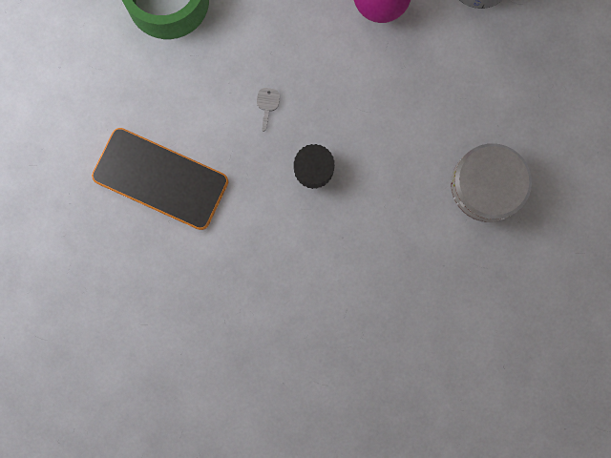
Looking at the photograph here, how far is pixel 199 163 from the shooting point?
93.4cm

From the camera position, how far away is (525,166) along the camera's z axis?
909 mm

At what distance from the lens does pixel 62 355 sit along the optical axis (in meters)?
0.914

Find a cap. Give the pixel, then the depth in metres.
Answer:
(313, 166), 0.914 metres

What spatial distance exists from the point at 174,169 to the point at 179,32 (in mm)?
159

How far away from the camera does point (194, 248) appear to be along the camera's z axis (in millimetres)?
930

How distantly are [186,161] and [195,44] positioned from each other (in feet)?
0.463

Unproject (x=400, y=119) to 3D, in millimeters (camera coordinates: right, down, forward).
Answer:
(109, -126, 951)

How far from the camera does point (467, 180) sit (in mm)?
907

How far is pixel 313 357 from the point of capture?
91.6 centimetres

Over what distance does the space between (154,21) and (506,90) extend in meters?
0.408

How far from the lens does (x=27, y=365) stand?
35.93 inches

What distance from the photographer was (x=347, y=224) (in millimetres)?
935

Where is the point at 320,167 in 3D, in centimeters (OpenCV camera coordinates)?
(1.6, -6.8, 91.4)

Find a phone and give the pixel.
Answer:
[159,178]

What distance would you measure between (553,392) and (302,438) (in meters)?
0.282
